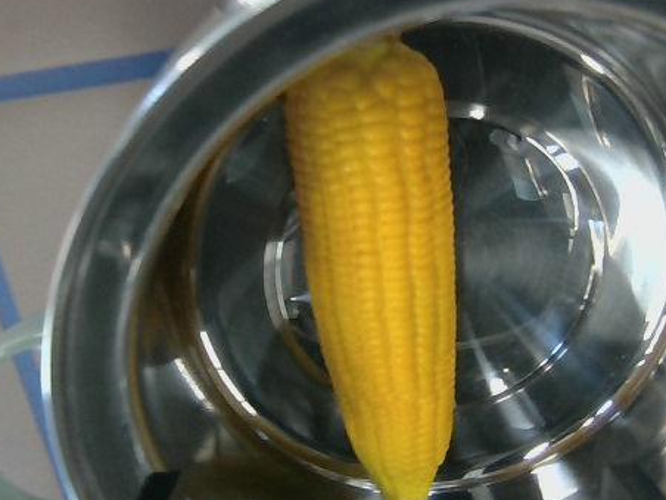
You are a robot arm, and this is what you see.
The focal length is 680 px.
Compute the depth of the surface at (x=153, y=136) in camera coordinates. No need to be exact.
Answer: Around 152 millimetres.
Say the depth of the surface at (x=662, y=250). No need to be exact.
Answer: Maybe 248 millimetres.
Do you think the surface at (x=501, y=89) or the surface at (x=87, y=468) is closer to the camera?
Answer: The surface at (x=87, y=468) is closer to the camera.
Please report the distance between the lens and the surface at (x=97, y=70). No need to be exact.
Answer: About 271 millimetres from the camera.
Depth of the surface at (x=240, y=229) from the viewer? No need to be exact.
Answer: Approximately 241 millimetres.
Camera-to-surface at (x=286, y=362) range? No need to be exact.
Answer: The camera is 264 millimetres from the surface at (x=286, y=362).
